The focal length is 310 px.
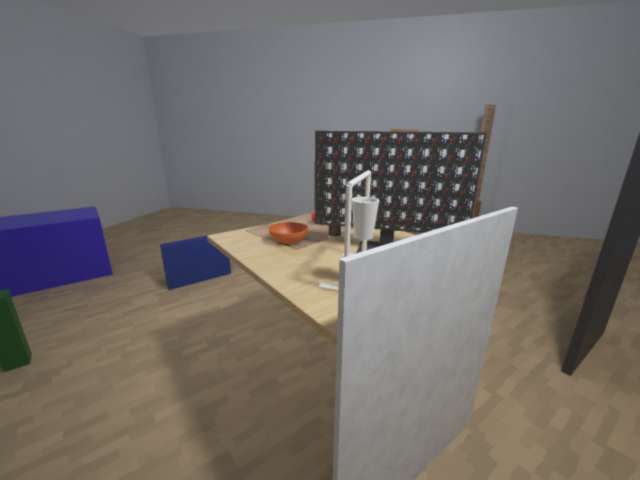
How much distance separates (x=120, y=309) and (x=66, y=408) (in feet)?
2.978

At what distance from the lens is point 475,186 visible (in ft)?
3.612

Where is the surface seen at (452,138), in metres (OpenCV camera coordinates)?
(0.452, -0.346, 1.070)

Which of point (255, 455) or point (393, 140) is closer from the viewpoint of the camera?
point (393, 140)

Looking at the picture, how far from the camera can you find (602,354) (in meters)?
1.893

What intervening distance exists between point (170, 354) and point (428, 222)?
1644 millimetres

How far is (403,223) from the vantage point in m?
1.205

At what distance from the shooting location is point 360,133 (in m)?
1.139

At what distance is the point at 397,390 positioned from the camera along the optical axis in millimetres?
927

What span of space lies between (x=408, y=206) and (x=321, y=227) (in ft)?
1.642

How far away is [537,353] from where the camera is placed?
6.225ft

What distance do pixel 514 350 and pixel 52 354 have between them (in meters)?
2.774

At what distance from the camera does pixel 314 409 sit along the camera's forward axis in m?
1.507

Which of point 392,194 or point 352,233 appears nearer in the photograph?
point 392,194

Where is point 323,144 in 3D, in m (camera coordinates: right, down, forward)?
(0.013, -0.360, 1.184)

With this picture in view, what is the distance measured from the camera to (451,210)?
1.146 meters

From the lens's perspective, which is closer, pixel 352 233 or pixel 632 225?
pixel 352 233
